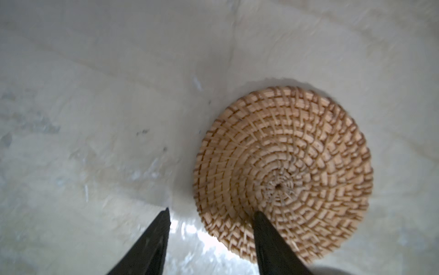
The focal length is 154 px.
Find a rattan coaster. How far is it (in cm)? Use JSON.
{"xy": [282, 166], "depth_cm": 9.2}
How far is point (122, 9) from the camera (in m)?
0.093
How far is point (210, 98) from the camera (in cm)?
9.5
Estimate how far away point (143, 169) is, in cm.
10.2
